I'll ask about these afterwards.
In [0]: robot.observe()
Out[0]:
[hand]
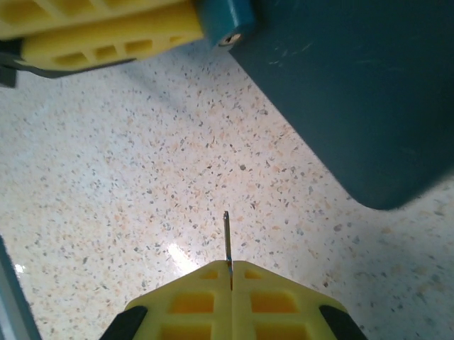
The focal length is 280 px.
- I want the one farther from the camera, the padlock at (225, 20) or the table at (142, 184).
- the table
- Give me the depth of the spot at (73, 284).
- 0.200 m
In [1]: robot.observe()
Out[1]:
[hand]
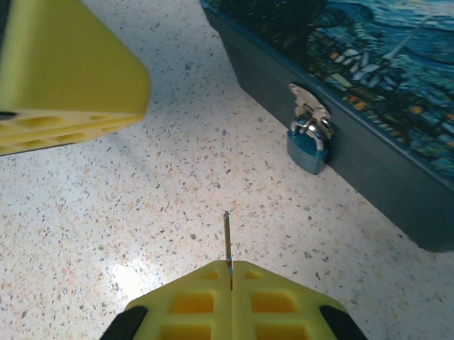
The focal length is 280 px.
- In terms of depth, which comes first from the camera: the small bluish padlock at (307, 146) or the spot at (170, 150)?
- the small bluish padlock at (307, 146)
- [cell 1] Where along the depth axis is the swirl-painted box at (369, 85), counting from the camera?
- 0.099 m
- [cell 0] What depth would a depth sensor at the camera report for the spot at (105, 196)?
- 0.210 m
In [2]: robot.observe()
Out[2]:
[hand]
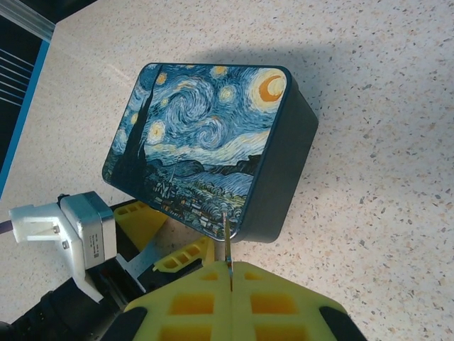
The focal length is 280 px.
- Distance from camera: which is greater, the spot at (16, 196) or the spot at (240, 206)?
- the spot at (16, 196)
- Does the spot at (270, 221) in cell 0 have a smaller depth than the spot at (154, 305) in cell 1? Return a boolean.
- false
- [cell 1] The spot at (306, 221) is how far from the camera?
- 0.162 m
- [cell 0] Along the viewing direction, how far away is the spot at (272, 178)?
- 0.157 m
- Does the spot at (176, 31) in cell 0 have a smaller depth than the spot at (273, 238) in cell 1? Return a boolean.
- true
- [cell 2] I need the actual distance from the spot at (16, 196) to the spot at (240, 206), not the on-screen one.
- 0.570 m
